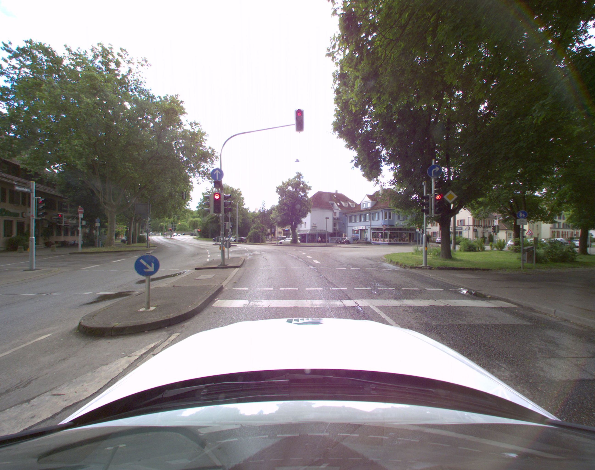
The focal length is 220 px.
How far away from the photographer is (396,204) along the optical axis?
572 inches

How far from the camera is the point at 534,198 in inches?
1007

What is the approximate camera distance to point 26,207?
23.4m

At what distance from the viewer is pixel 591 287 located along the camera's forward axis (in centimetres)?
683

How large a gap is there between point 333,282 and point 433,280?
3611mm

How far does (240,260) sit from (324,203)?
49311 millimetres

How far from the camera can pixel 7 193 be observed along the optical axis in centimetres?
2110

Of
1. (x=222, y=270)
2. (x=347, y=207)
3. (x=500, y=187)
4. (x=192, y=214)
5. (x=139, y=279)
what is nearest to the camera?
(x=139, y=279)

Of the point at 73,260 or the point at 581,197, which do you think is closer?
the point at 73,260

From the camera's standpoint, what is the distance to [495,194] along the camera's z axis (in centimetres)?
2167

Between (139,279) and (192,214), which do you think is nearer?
(139,279)

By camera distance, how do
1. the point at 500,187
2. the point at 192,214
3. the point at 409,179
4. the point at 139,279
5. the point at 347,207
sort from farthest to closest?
the point at 347,207, the point at 192,214, the point at 500,187, the point at 409,179, the point at 139,279

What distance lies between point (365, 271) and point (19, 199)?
113ft

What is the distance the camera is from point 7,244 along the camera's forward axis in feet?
69.1

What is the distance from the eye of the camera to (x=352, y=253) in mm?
19726

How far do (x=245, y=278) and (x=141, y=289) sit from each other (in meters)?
3.00

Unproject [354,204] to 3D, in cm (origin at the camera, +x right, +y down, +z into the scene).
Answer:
(1516, -819, 6361)

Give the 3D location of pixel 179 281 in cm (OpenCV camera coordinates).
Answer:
(-414, 159, 751)

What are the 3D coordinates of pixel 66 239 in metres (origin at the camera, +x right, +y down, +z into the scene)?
(-32.51, 0.79, 30.80)

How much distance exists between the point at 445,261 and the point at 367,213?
36076 millimetres

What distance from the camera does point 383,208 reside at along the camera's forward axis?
143ft

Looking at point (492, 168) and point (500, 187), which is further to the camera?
point (500, 187)

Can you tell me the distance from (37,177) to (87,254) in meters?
17.1
